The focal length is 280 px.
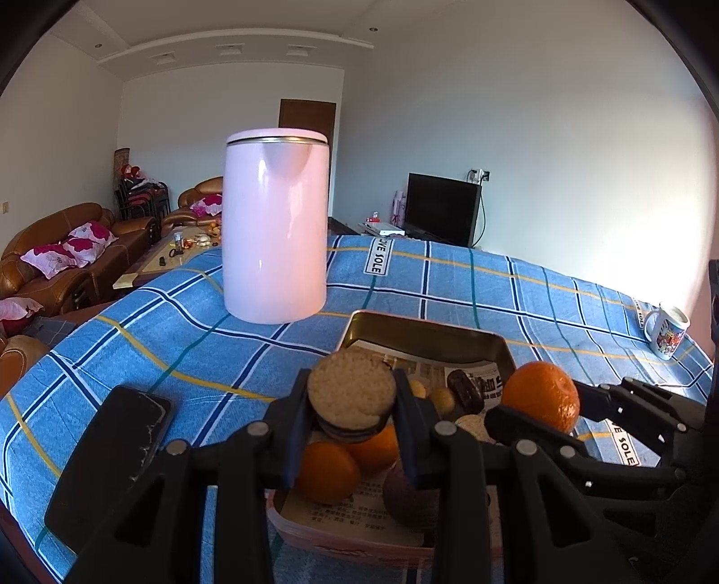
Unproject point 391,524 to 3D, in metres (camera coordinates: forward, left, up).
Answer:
(0.121, -0.023, -0.126)

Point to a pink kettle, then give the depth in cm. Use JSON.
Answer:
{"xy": [275, 224], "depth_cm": 26.4}

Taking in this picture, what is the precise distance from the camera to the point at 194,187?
322.1 centimetres

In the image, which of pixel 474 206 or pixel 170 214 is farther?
pixel 170 214

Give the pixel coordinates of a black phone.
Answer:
(112, 453)

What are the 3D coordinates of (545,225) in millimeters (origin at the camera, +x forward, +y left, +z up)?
(1183, -1062, 448)

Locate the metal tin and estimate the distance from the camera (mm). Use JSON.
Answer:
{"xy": [431, 330], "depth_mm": 251}

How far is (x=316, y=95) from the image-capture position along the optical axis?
10.852 feet

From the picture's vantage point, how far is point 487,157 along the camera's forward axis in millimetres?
1441

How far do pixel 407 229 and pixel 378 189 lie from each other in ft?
3.26

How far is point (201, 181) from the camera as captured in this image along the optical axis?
3238 millimetres

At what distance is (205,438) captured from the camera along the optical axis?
0.16 m

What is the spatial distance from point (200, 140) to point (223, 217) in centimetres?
405.7

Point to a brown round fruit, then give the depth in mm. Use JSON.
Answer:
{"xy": [411, 500], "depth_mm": 107}

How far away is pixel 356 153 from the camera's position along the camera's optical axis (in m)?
3.27

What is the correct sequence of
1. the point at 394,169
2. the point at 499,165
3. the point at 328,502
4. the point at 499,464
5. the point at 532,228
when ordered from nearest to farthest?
the point at 499,464 < the point at 328,502 < the point at 532,228 < the point at 499,165 < the point at 394,169

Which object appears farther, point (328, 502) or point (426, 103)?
point (426, 103)

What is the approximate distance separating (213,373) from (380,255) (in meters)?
0.31

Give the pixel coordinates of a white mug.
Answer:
(667, 330)

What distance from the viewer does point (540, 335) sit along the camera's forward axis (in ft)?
1.07

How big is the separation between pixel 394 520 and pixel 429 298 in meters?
0.31

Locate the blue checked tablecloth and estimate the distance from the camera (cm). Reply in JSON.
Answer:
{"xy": [180, 342], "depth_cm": 24.7}

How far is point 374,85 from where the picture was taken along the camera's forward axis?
2.52 metres
